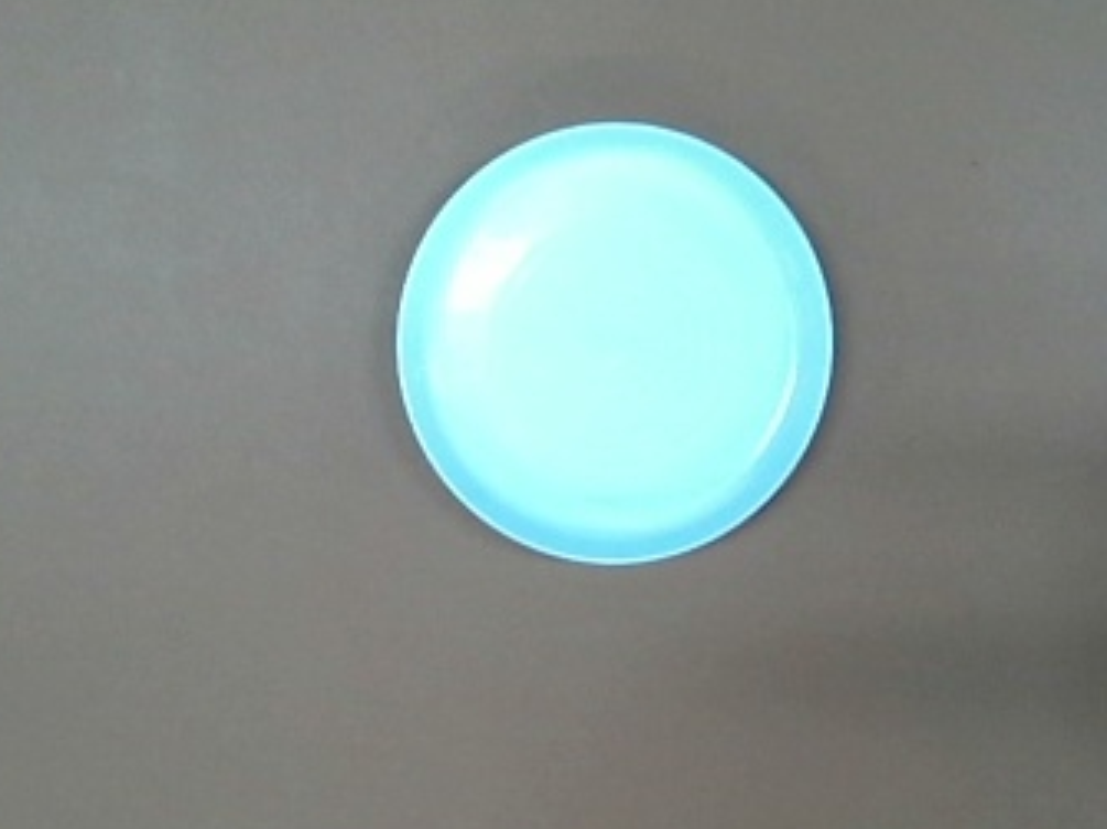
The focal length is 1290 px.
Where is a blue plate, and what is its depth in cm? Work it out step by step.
Position in the image: (619, 331)
Edge pixels: (614, 123), (614, 563)
Span in the image = 563 - 123 = 440 px
Physical span ≈ 18.6 cm
Distance from the camera = focal length · physical span / span in the image = 1290 · 18.6 / 440 = 54.5 cm
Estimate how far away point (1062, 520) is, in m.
0.570
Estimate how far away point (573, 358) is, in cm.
55.7
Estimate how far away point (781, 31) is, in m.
0.536
